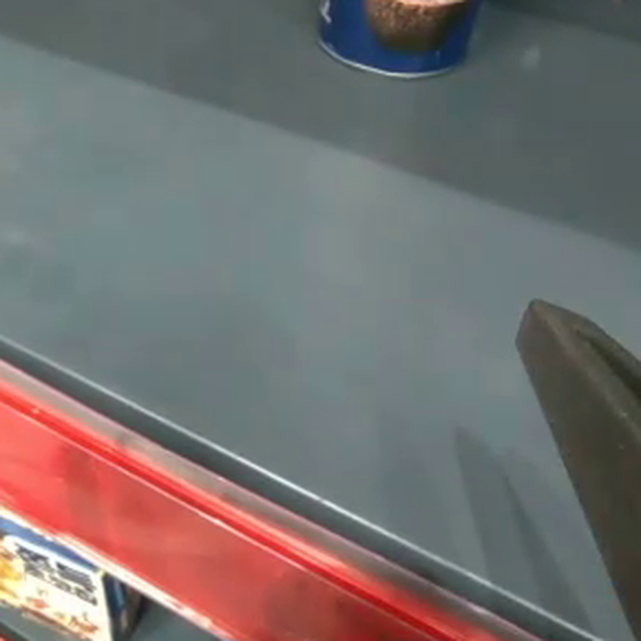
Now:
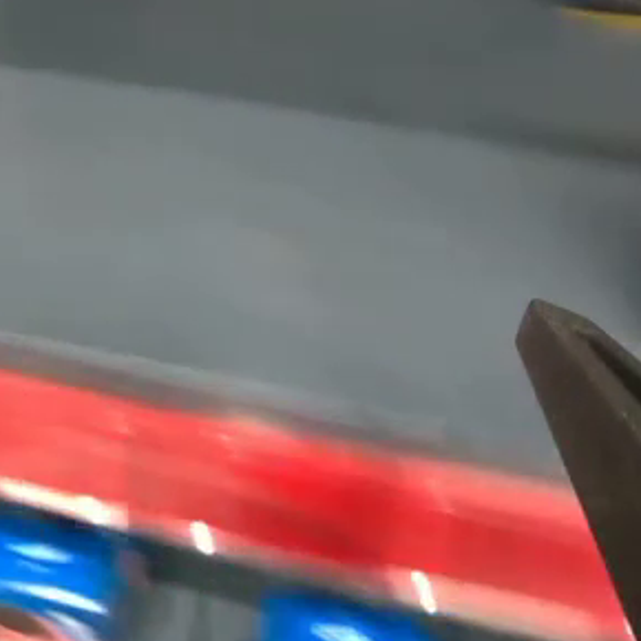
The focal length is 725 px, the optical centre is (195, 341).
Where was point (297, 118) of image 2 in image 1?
out of view
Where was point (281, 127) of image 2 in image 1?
out of view
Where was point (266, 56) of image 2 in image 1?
out of view
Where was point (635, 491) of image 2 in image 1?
on the gripper
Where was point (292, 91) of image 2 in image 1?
out of view
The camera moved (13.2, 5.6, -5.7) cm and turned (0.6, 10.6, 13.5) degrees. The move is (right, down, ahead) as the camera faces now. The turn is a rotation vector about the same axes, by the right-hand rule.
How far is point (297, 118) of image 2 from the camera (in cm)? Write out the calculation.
Same point in image 1: out of view, so can't triangulate
Estimated depth ≈ 23.5 cm
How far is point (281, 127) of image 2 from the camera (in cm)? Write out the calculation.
Same point in image 1: out of view, so can't triangulate
Estimated depth ≈ 23.3 cm
